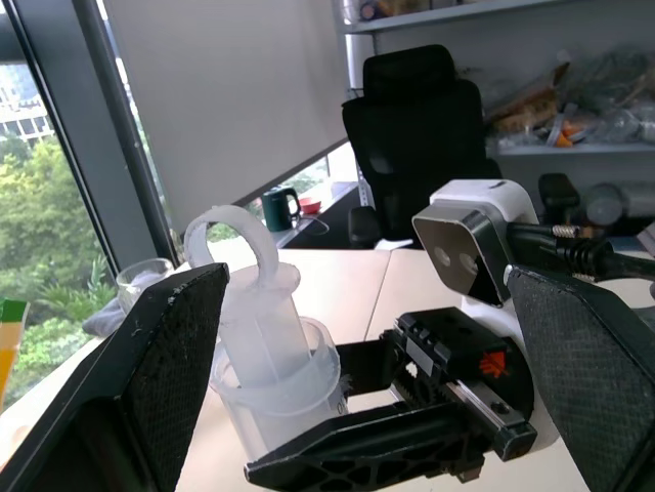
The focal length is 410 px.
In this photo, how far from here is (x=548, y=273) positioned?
90mm

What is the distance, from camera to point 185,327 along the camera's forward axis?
3.03 inches

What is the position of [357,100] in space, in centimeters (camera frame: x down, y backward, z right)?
(-45.3, -124.2, 8.9)

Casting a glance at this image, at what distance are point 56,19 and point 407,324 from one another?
1.006 meters

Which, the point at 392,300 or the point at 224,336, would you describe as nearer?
the point at 224,336

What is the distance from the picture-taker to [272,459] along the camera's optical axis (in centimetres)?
12.6

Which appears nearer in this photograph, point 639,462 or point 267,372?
point 639,462

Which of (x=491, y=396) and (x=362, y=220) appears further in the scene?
(x=362, y=220)

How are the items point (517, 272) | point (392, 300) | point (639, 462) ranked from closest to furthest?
1. point (639, 462)
2. point (517, 272)
3. point (392, 300)

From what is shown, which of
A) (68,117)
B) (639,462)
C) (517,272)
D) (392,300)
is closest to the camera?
(639,462)

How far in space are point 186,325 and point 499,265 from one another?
0.115m

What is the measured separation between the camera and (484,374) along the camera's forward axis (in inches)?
5.93

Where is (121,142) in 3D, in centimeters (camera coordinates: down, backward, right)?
(-23.3, -88.9, -46.0)

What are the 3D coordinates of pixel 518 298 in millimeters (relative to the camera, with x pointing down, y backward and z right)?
(12, -98, 46)

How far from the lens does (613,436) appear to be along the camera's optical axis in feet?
0.211

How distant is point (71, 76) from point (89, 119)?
9.2 centimetres

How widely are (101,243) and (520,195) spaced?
107.9cm

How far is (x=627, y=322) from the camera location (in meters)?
0.067

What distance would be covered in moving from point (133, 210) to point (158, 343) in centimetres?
99.6

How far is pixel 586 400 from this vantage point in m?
0.071

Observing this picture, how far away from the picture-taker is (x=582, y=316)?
0.072m

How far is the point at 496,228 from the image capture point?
14.5 cm

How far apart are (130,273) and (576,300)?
1.562ft
